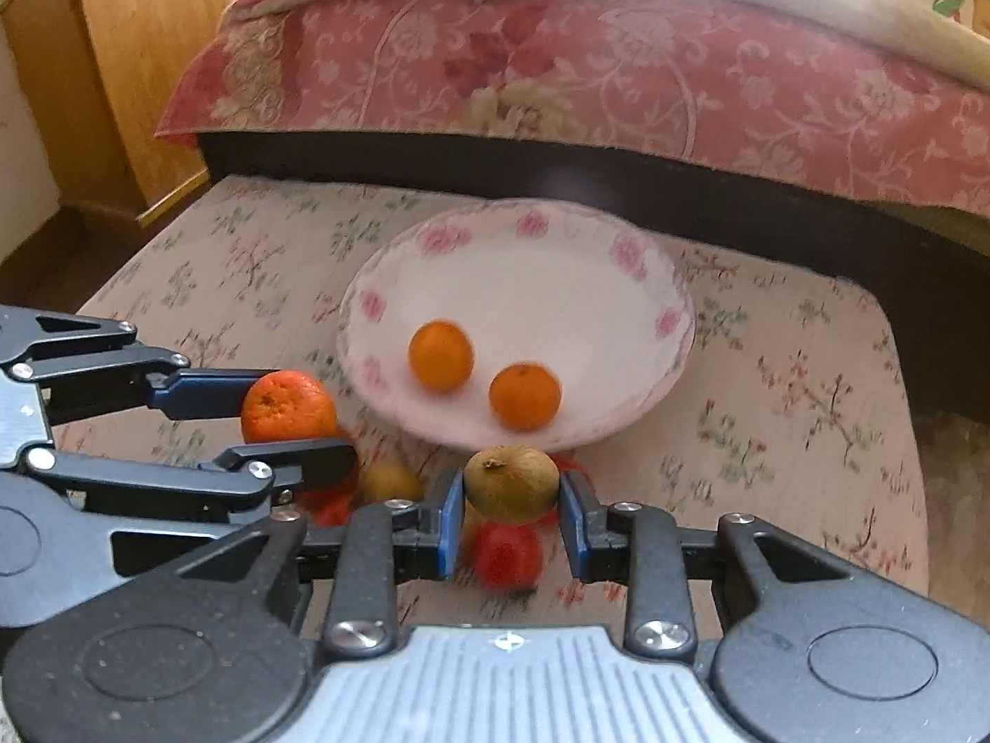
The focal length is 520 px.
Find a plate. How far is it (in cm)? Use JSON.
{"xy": [539, 281], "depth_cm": 30.5}
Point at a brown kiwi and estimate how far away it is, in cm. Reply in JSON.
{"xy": [512, 480], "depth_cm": 13.6}
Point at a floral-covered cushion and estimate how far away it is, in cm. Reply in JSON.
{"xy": [782, 407], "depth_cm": 24.3}
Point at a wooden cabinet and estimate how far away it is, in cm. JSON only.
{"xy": [135, 51], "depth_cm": 55.3}
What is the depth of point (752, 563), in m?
0.07
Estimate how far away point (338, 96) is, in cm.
37.1
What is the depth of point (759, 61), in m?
0.26
